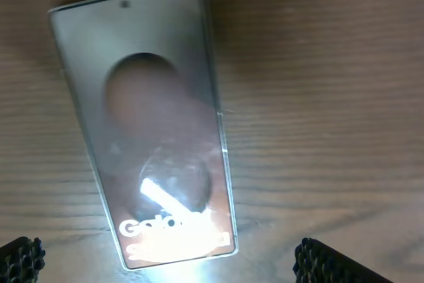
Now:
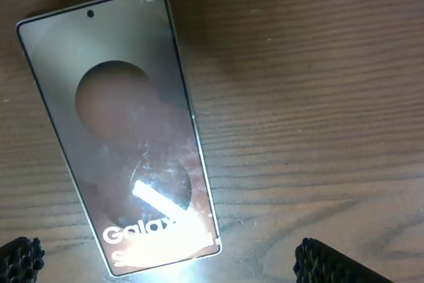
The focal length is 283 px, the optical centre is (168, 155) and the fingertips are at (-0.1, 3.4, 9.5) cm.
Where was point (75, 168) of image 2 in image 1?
[96, 159]
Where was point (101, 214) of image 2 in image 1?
[119, 206]
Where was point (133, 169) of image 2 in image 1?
[155, 163]
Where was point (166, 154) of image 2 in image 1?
[189, 151]
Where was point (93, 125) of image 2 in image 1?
[118, 116]
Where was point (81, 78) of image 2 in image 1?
[109, 68]
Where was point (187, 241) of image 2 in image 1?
[203, 239]
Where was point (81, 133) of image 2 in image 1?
[107, 123]
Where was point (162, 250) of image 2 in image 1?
[178, 246]
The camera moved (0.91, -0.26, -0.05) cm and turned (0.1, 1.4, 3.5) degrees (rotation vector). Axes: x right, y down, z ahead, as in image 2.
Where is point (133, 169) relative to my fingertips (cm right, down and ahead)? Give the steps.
Match in image 1: (155, 163)
Lens distortion: small
Without the rotation = (155, 163) rotated by (-0.1, -1.4, -3.5) degrees = (149, 164)
Disparity in x = 149 - 133 = 16 px
Pixels from centre = 149 - 168 = -19 px
Depth = (focal length · move right - pixels from centre · move ahead) / disparity = (283 · 0.91 - (-19) · (-0.05)) / 16 = (257.53 - 0.95) / 16 = 256.58 / 16 = 16.0 cm
Right of the camera = (x - centre x) · depth / focal length = (133 - 168) · 16.0 / 283 = -2.0 cm
Down from the camera = (y - centre y) · depth / focal length = (169 - 155) · 16.0 / 283 = 0.8 cm
Offset = (right, down, depth) - fingertips = (-2.0, 0.8, 16.0) - (-0.1, 3.4, 9.5) = (-1.9, -2.6, 6.5) cm
If I closed now, would that point be between the fingertips? no
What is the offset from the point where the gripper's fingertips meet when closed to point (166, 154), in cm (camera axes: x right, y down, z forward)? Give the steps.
Match in image 1: (189, 151)
Lens distortion: small
Without the rotation = (189, 151) rotated by (-0.1, -1.4, -3.5) degrees = (182, 150)
Disparity in x = 182 - 166 = 16 px
Pixels from centre = 182 - 168 = 14 px
Depth = (focal length · move right - pixels from centre · move ahead) / disparity = (283 · 0.91 - 14 · (-0.05)) / 16 = (257.53 - (-0.7)) / 16 = 258.23 / 16 = 16.1 cm
Right of the camera = (x - centre x) · depth / focal length = (166 - 168) · 16.1 / 283 = -0.1 cm
Down from the camera = (y - centre y) · depth / focal length = (154 - 155) · 16.1 / 283 = -0.1 cm
Offset = (right, down, depth) - fingertips = (-0.1, -0.1, 16.1) - (-0.1, 3.4, 9.5) = (0.0, -3.5, 6.6) cm
If I closed now, would that point be between the fingertips? no
